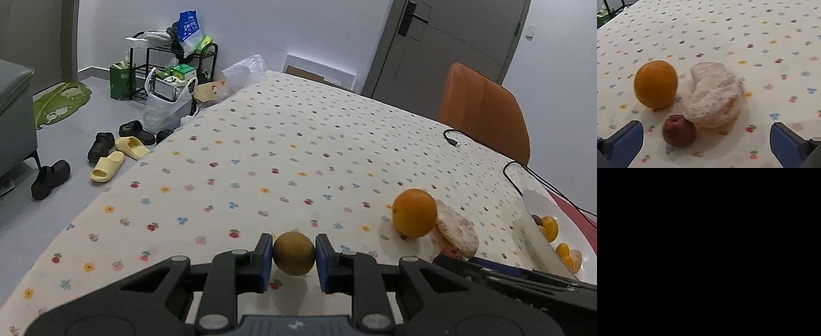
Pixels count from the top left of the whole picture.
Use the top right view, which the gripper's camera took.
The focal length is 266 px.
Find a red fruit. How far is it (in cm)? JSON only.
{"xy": [679, 130], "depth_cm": 18.9}
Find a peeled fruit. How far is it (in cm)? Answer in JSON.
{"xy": [716, 95], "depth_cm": 20.6}
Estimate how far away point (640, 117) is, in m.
0.234
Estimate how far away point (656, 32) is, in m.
0.384
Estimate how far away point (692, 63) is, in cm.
29.3
